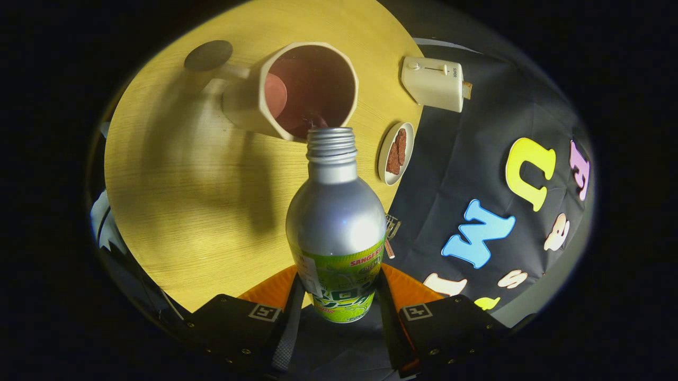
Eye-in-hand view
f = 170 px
The camera sees the spot at (461,271) at a depth of 0.63 m.
The distance from the camera to the spot at (337,266) is 0.09 m.
From where the picture was taken, the spot at (211,145) is about 0.15 m away.
The real-world distance between the spot at (461,271) and the spot at (314,200) is approximately 0.91 m.
The spot at (332,307) is at a depth of 0.11 m.
The scene depth at the spot at (285,251) is 0.30 m.
